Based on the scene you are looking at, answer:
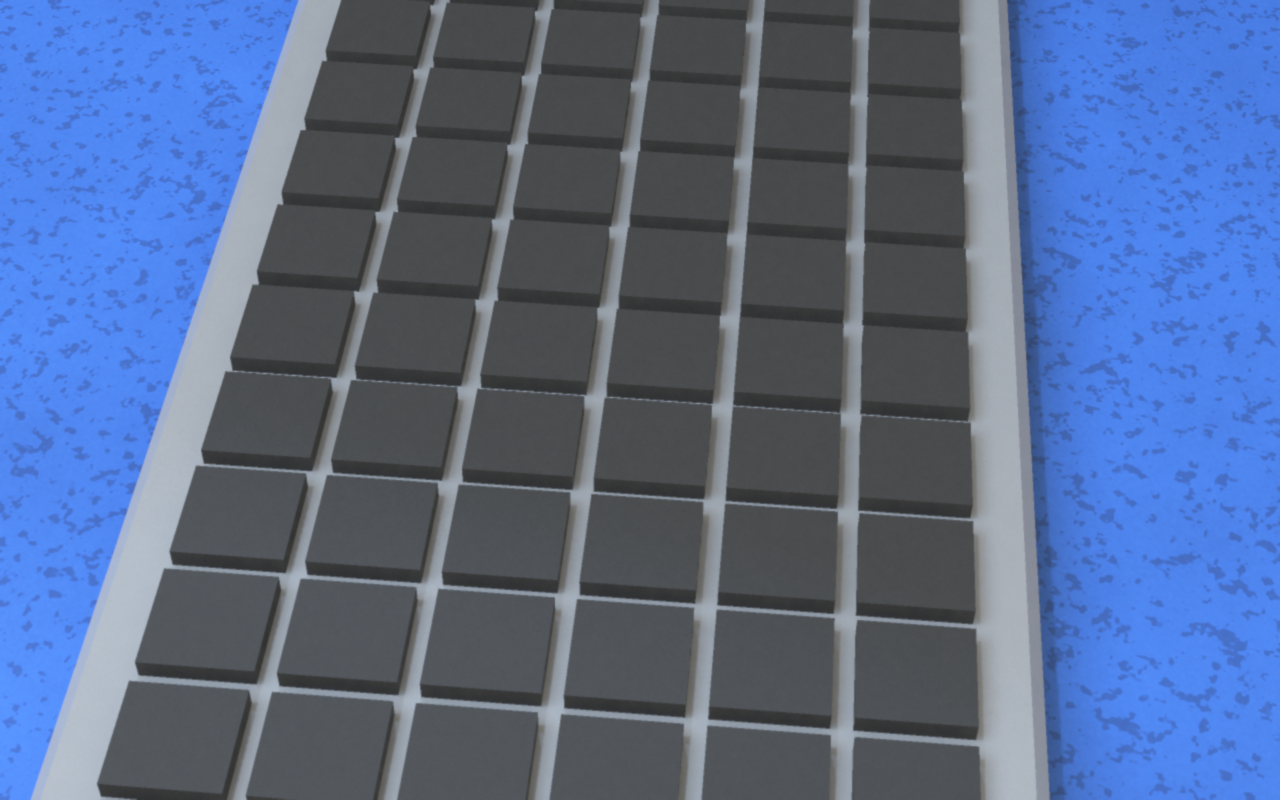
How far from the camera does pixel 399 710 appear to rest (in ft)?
0.914

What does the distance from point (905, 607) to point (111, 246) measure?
0.510ft

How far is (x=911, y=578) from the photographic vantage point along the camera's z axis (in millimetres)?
291

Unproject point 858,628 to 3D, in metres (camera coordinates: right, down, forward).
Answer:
(0.029, 0.031, 0.285)

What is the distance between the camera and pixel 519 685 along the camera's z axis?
0.912 feet

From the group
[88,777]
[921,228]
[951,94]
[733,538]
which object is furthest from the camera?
[951,94]

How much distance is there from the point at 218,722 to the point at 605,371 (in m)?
0.083

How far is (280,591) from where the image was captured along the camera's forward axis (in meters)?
0.292

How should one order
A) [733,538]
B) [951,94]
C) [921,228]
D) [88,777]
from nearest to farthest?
[88,777], [733,538], [921,228], [951,94]

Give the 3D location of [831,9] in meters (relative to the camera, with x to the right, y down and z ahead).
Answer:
(0.034, -0.070, 0.381)

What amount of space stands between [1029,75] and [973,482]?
11.7 cm

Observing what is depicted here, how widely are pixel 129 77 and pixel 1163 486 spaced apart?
0.661ft

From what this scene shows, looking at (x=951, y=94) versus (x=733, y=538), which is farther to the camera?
(x=951, y=94)

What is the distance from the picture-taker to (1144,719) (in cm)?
29.6

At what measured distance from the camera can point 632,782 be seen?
0.878 ft

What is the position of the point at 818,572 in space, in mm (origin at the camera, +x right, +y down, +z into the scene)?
(25, 24, 291)

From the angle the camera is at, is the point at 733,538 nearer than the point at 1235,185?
Yes

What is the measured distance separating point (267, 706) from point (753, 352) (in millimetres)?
92

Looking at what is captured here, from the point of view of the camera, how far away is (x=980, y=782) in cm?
27.2

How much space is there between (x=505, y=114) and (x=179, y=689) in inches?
4.92

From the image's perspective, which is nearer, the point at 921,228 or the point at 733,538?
the point at 733,538

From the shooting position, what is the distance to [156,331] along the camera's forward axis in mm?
347

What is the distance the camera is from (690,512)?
299 millimetres
